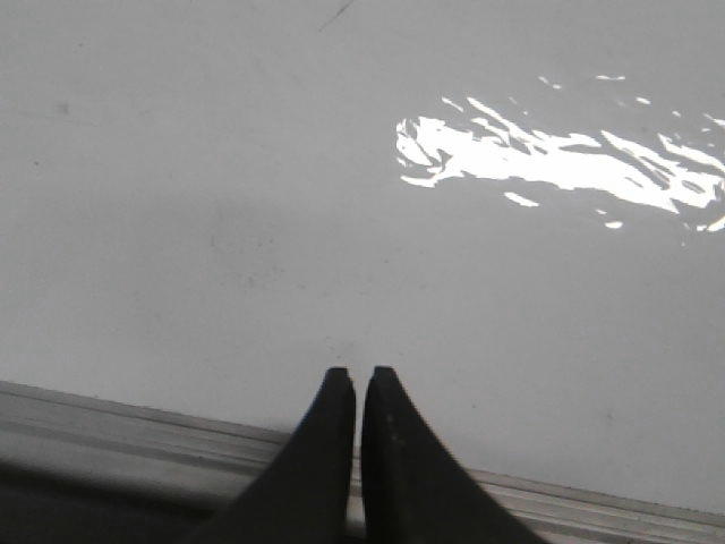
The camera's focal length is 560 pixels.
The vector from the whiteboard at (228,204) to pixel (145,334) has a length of 0.041 meters.
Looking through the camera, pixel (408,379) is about 0.150 meters away.
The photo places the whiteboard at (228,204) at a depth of 0.156 meters.
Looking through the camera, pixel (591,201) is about 0.161 meters away.
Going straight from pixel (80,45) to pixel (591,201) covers 0.156 meters.
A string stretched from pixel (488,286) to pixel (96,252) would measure 0.108 meters.
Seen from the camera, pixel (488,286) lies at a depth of 0.154 meters.
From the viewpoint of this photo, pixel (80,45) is 0.167 meters away.
